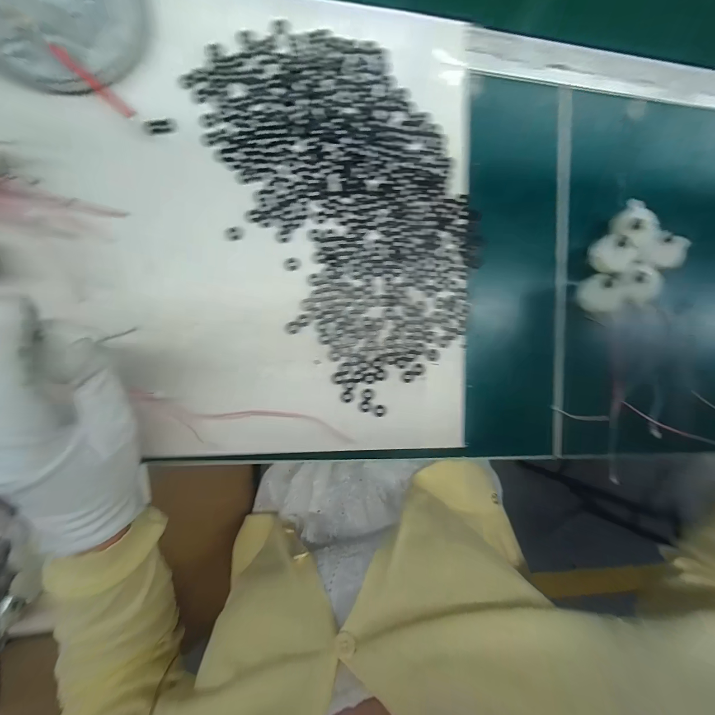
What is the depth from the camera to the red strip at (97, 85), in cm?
22.3
